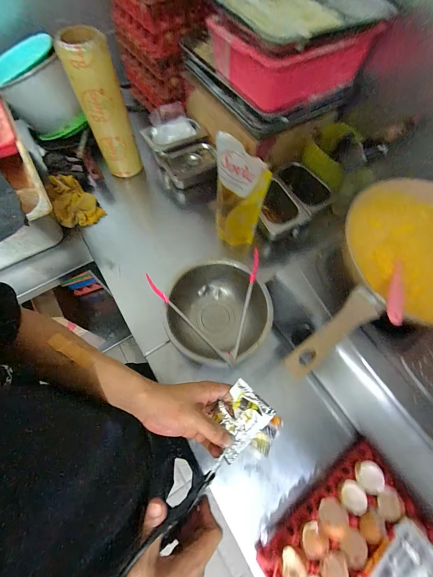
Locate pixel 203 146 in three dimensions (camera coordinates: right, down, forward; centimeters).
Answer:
(-4.0, -42.6, 74.1)

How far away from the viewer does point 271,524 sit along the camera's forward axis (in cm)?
43.9

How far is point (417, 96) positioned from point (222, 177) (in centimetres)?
57.5

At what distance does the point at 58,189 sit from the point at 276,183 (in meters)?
0.58

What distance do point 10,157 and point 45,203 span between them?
0.720 ft

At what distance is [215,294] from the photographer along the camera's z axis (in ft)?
1.96

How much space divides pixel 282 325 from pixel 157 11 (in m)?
0.78

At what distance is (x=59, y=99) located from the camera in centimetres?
70.0

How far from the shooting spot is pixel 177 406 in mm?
310

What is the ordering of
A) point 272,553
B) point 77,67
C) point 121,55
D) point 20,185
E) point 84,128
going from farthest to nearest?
1. point 121,55
2. point 84,128
3. point 20,185
4. point 77,67
5. point 272,553

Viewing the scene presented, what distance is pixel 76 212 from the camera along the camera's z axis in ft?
2.22

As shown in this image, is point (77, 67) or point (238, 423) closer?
point (238, 423)

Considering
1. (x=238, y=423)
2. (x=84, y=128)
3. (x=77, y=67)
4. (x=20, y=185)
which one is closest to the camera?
(x=238, y=423)

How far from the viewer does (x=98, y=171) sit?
0.75m

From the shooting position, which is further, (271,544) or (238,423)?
(271,544)

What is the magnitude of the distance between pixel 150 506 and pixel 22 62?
109.8 cm

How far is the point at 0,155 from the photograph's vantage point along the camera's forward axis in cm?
64.6

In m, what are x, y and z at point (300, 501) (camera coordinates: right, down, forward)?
(0.153, 0.388, 0.448)

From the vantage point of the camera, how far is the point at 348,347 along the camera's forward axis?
488mm

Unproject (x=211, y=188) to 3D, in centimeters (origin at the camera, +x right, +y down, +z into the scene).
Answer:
(-1.4, -31.0, 76.2)

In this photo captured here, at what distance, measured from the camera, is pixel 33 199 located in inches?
24.88

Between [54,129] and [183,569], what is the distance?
1034 mm
